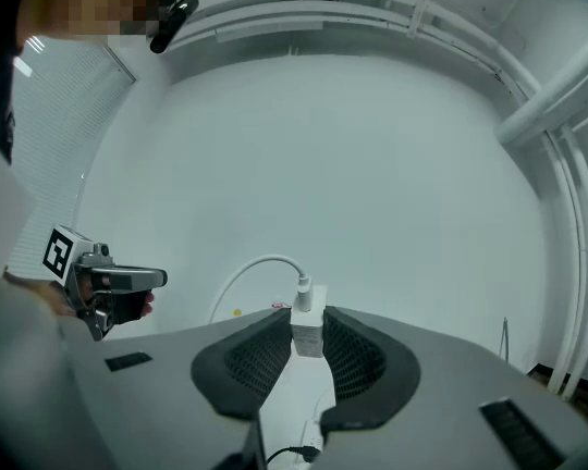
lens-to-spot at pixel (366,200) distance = 68.1 cm
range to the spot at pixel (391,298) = 60.5 cm
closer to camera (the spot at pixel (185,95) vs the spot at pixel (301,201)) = The spot at pixel (301,201)
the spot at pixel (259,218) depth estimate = 71.7 cm
